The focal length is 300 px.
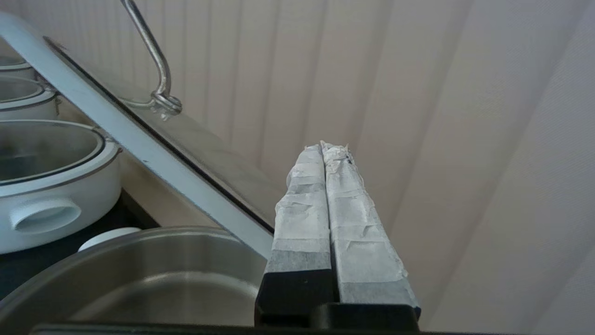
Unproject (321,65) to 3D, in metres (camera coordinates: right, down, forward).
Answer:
(0.028, -0.122, 0.351)

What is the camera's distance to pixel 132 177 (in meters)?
0.718

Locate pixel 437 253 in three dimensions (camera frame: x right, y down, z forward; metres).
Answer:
(0.143, 0.087, 0.303)

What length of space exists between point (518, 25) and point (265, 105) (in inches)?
11.80

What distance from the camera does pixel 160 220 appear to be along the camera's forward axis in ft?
1.938

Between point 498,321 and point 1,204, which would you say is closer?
point 498,321

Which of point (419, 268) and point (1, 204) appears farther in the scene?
point (1, 204)

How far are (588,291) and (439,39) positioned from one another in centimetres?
23.5

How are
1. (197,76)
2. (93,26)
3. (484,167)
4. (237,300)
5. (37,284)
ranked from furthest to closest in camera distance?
(93,26), (197,76), (237,300), (37,284), (484,167)

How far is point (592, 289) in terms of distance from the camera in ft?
0.745

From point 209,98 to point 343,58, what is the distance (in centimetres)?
27.8

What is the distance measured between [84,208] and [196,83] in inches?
11.55

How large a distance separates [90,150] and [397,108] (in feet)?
2.008

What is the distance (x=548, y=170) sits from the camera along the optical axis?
0.229 metres

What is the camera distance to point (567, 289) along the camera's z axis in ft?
0.778

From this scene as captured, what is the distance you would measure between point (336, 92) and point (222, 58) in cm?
22.5

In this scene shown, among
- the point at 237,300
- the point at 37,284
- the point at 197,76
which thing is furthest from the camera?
the point at 197,76

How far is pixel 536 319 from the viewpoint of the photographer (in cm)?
25.7

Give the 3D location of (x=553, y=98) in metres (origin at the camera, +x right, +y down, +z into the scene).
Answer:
(0.191, -0.052, 0.219)

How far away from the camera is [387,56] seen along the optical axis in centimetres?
29.6

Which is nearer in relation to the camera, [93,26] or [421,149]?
[421,149]

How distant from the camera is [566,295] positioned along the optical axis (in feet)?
0.782

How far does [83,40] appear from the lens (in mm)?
871
